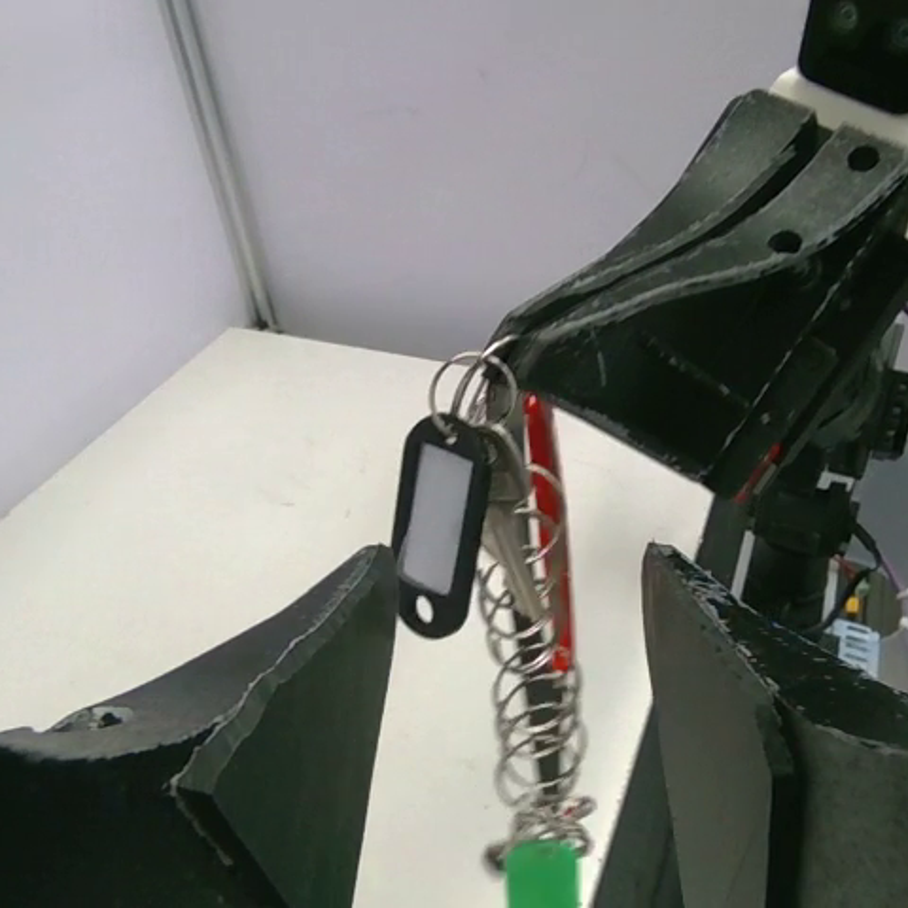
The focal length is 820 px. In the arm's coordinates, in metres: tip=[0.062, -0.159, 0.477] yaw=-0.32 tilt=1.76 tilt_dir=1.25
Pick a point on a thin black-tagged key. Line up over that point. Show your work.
Thin black-tagged key: at (441, 506)
Going straight down, the gripper lands: below the picture
Offset right in the picture ≈ -0.018 m
Offset up in the picture ≈ 0.022 m
Picture right, in the arm's axes = (cos(yaw), sin(yaw)) = (cos(-0.32), sin(-0.32)) = (0.949, -0.315)
Picture up, in the arm's axes = (-sin(yaw), cos(yaw)) = (0.315, 0.949)
Move = offset right × picture right + offset up × picture up = -0.018 × (0.949, -0.315) + 0.022 × (0.315, 0.949) = (-0.010, 0.027) m
Goal = tip + move = (0.062, -0.159) + (-0.010, 0.027) = (0.052, -0.132) m
Distance to move = √((-0.010)² + 0.027²) = 0.029 m
Lined up to begin with (within 0.02 m)? 0.029 ≥ 0.02, so no
